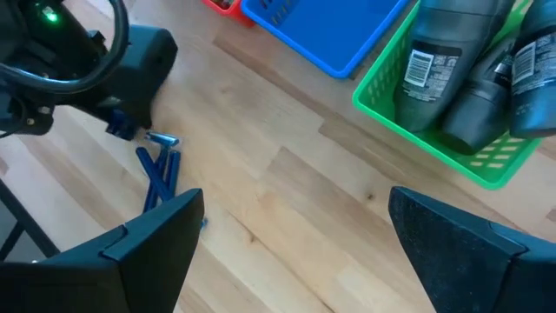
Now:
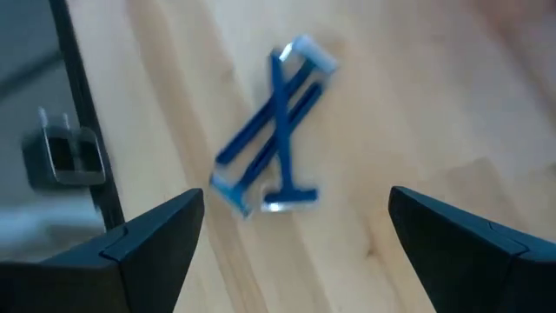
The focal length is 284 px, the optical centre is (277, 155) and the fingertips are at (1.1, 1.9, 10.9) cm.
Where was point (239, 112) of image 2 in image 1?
[139, 192]
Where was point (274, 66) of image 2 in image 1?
[142, 157]
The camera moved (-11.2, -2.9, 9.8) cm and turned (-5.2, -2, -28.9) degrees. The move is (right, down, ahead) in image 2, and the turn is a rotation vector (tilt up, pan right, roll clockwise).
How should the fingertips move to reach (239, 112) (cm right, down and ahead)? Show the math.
Same point in image 1: (139, 192)
Lens distortion: small
Without the rotation = (139, 192) rotated by (5.2, 2, 28.9) degrees = (156, 99)
Shift in x = 156 − 239 = -83 px
Pixels from centre = 156 − 277 = -121 px
Depth = (focal length × move right − pixels from centre × move ahead) ÷ shift = (284 × (-11.2) − (-121) × 9.8) ÷ (-83) = (-3180.8 − (-1185.8)) ÷ (-83) = -1995 ÷ (-83) = 24.0 cm
Right of the camera = (x − centre x) × depth ÷ focal length = (239 − 277) × 24.0 ÷ 284 = -3.2 cm
Down from the camera = (y − centre y) × depth ÷ focal length = (112 − 155) × 24.0 ÷ 284 = -3.6 cm
From the fingertips = (right, down, depth) − fingertips = (-3.2, -3.6, 24.0) − (1.1, 1.9, 10.9) = (-4.3, -5.5, 13.1) cm
Between the fingers? no
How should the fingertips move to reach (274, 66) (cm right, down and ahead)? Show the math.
Same point in image 1: (142, 157)
Lens distortion: small
Without the rotation = (142, 157) rotated by (5.2, 2, 28.9) degrees = (174, 69)
Shift in x = 174 − 274 = -100 px
Pixels from centre = 174 − 277 = -103 px
Depth = (focal length × move right − pixels from centre × move ahead) ÷ shift = (284 × (-11.2) − (-103) × 9.8) ÷ (-100) = (-3180.8 − (-1009.4)) ÷ (-100) = -2171.4 ÷ (-100) = 21.7 cm
Right of the camera = (x − centre x) × depth ÷ focal length = (274 − 277) × 21.7 ÷ 284 = -0.2 cm
Down from the camera = (y − centre y) × depth ÷ focal length = (66 − 155) × 21.7 ÷ 284 = -6.8 cm
From the fingertips = (right, down, depth) − fingertips = (-0.2, -6.8, 21.7) − (1.1, 1.9, 10.9) = (-1.3, -8.7, 10.8) cm
Between the fingers? no
